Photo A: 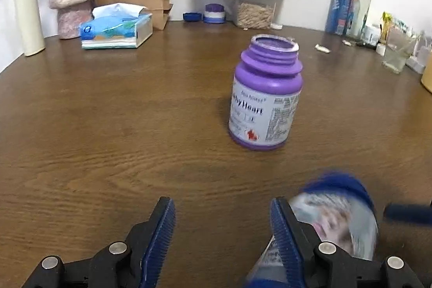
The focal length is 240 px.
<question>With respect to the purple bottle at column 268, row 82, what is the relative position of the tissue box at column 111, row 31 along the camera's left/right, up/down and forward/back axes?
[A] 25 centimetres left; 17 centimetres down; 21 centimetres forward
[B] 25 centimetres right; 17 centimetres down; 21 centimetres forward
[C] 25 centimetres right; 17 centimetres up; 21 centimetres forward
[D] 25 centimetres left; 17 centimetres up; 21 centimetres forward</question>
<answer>D</answer>
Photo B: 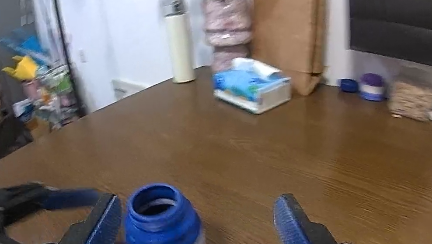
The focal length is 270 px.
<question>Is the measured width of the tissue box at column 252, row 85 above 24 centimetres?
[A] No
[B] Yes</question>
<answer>A</answer>
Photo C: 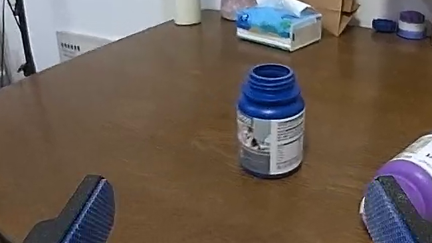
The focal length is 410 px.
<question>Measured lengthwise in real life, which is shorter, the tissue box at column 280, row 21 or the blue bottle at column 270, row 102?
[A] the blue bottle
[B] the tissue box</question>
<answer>A</answer>
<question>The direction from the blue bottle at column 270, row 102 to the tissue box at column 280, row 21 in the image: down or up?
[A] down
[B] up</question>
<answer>B</answer>
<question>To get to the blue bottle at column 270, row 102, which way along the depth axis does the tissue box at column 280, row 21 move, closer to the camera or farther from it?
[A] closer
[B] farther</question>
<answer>A</answer>
